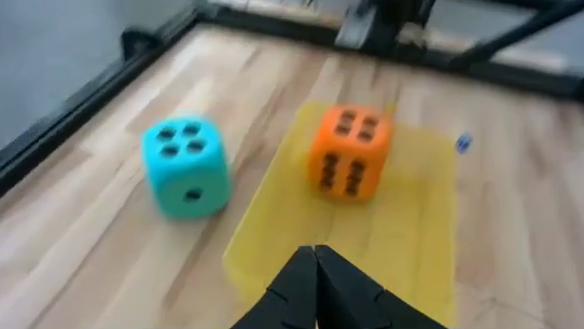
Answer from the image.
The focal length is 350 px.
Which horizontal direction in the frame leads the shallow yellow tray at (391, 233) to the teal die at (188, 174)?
Left

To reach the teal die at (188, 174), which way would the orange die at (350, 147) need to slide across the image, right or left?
Left

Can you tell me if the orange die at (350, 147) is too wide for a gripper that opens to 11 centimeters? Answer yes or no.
No

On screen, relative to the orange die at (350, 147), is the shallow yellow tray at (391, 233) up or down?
Down

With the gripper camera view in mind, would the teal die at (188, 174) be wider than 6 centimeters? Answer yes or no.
Yes

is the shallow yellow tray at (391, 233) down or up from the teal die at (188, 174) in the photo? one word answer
Down

